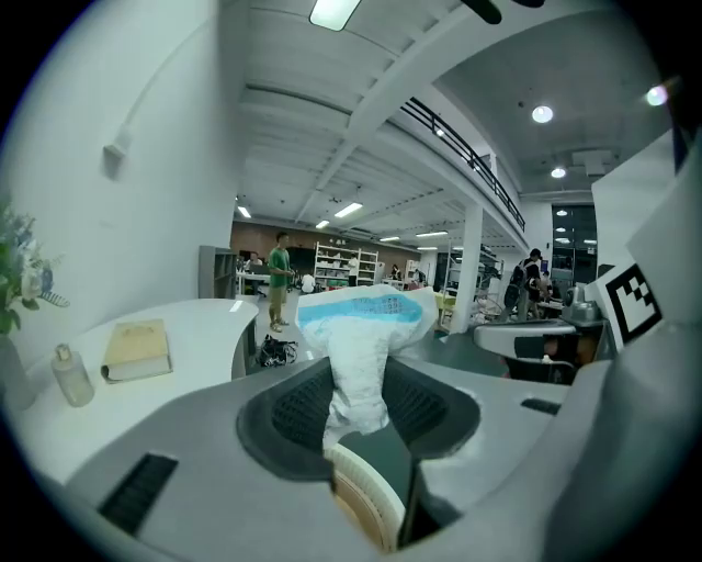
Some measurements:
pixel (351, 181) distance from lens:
9.6 ft
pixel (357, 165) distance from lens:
7.7 ft
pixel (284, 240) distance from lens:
9.1 ft
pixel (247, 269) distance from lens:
12.4 ft
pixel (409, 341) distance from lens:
0.3 ft
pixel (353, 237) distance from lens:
17.6 ft
